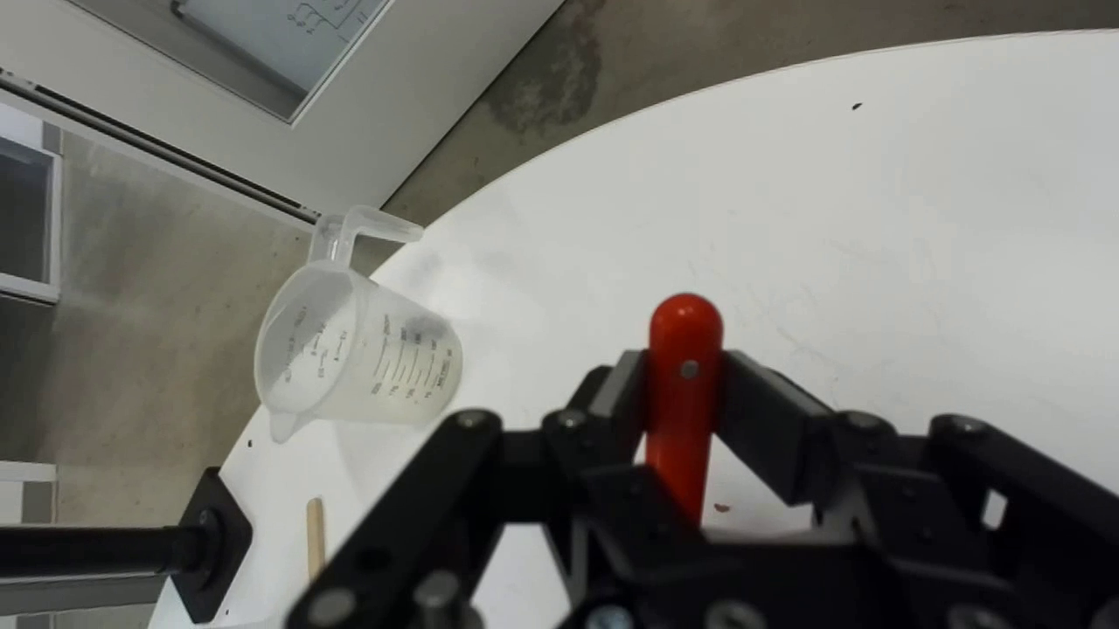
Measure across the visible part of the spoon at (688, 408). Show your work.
Actual span ≈ 1.6 cm
Edge pixels: (649, 406), (715, 411)
Apparent span = sqrt((715 - 649)^2 + (411 - 406)^2) = 66 px
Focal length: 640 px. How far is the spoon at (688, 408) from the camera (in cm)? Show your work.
Distance from the camera = focal length * actual span / apparent span = 640 * 1.6 / 66 = 15.5 cm
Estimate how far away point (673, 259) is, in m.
0.311
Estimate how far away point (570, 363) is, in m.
0.331
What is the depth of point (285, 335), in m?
0.349
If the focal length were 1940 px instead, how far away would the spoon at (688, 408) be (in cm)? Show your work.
Distance from the camera = focal length * actual span / apparent span = 1940 * 1.6 / 66 = 47.0 cm
